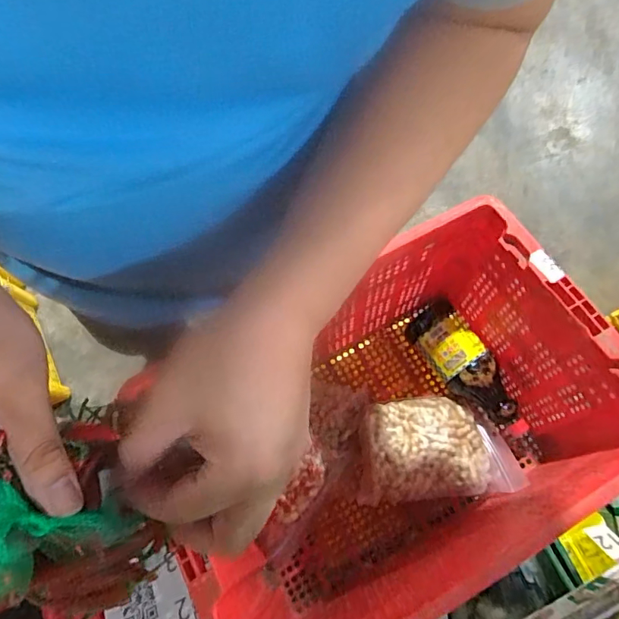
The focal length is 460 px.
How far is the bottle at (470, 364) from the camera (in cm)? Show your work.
Edge pixels: (418, 309), (514, 425)
Physical span ≈ 25.9 cm
Span in the image = √((514 − 418)² + (425 − 309)²) = 151 px
Depth = focal length × physical span / span in the image = 460 × 25.9 / 151 = 78.9 cm
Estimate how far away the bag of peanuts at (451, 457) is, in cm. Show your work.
Edge pixels: (358, 490), (525, 475)
Physical span ≈ 27.6 cm
Span in the image = √((525 − 358)² + (490 − 475)²) = 168 px
Depth = focal length × physical span / span in the image = 460 × 27.6 / 168 = 75.6 cm
